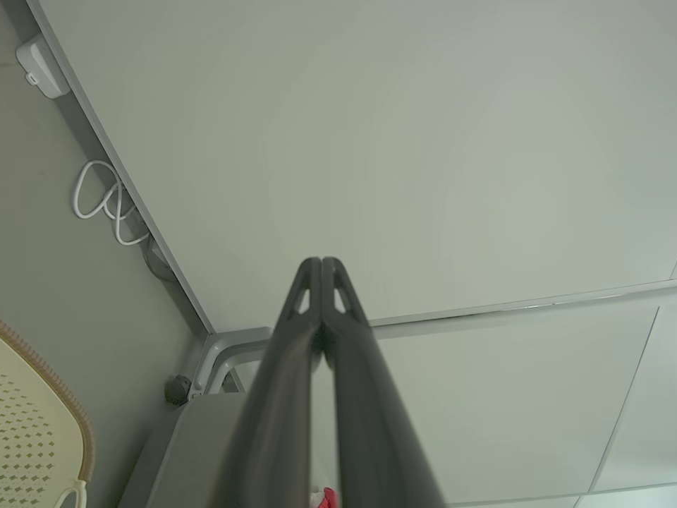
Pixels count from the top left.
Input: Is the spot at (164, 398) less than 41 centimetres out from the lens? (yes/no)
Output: No
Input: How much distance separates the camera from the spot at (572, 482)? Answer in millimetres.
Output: I'd say 1437 millimetres.
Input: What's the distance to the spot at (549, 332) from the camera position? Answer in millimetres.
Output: 937 millimetres, roughly.
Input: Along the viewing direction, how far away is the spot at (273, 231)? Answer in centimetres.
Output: Its depth is about 77.4 centimetres.
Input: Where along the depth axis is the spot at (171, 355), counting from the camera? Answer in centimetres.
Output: Approximately 87.9 centimetres.
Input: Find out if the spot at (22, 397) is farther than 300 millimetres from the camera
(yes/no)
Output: Yes
